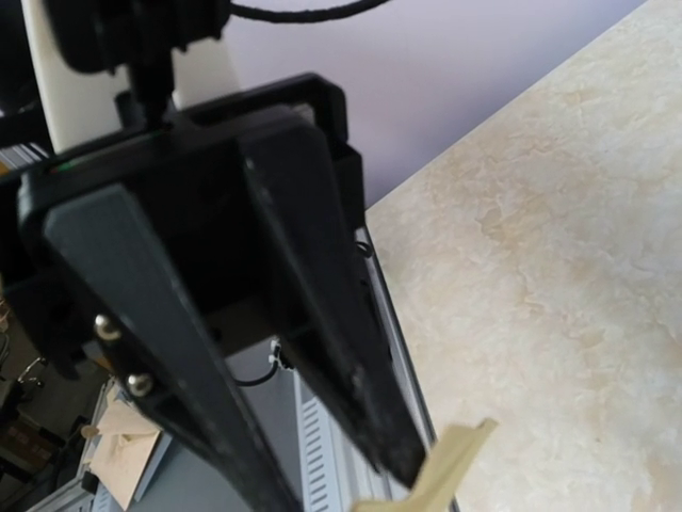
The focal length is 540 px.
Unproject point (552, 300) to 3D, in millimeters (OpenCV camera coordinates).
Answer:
(177, 36, 426)

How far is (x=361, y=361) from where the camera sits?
98 mm

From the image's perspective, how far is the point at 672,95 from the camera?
478 mm

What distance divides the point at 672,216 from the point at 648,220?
0.81 inches

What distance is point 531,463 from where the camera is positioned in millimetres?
345

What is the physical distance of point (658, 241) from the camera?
0.389 metres

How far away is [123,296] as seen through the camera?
96 millimetres

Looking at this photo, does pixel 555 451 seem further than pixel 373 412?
Yes

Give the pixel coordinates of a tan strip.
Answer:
(442, 469)

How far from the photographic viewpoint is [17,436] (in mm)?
2935

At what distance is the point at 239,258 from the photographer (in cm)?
14.0

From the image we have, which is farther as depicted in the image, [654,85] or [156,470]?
[156,470]

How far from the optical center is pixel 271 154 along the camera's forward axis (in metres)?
0.116

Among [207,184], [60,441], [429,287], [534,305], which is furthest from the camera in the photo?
[60,441]

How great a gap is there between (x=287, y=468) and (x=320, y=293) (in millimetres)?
443

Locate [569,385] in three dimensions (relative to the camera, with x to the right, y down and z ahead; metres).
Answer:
(0.167, 0.092, 0.364)

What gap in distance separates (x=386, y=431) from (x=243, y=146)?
0.066 meters

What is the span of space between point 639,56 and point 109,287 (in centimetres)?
64.6
